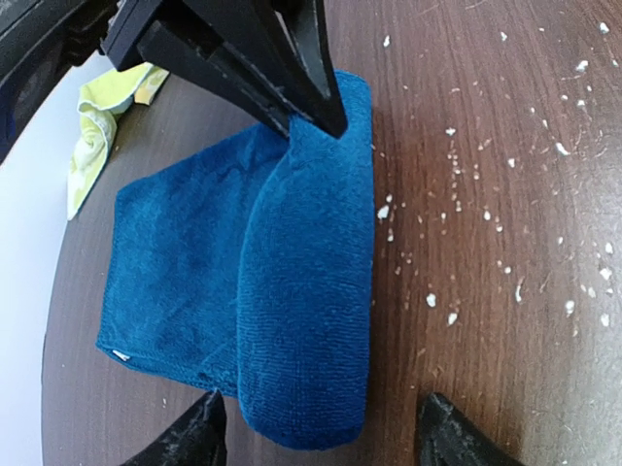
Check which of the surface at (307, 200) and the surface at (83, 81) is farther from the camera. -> The surface at (83, 81) is farther.
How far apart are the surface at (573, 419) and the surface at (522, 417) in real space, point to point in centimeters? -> Close to 1.8 cm.
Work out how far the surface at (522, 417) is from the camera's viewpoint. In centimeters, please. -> Depth: 8.0 cm.
